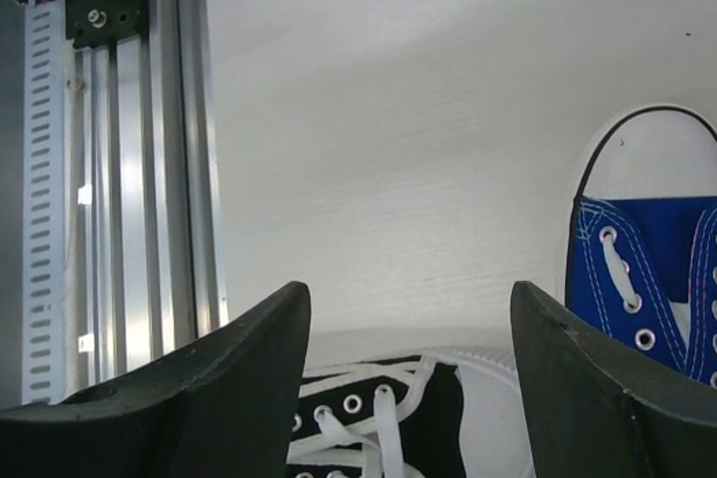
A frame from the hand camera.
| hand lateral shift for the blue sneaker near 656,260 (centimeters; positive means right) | +11.2 |
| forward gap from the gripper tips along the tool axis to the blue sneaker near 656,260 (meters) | 0.065 |
